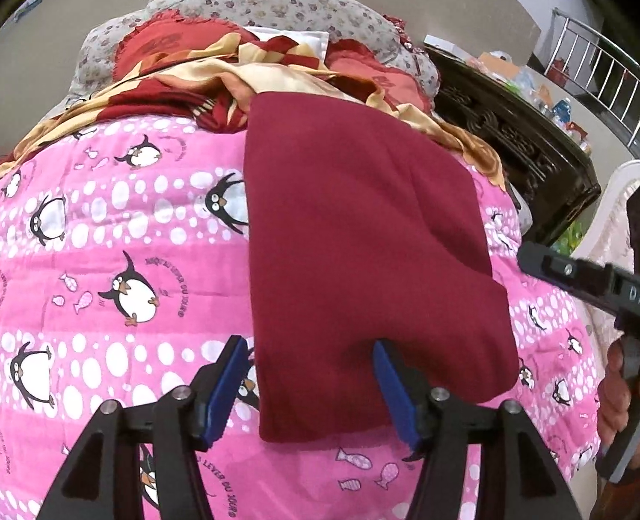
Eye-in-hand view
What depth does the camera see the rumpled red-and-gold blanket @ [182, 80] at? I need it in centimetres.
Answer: 24.7 cm.
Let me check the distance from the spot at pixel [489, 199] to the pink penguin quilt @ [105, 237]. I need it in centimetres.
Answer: Roughly 62.9 cm.
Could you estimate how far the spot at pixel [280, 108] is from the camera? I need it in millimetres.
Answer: Its depth is about 167 mm.
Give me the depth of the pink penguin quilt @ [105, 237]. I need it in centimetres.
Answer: Looks like 16.2 cm.
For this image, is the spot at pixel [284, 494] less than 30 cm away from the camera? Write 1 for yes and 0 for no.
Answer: 1
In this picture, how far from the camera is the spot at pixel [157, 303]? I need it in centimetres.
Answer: 16.0 cm from the camera.
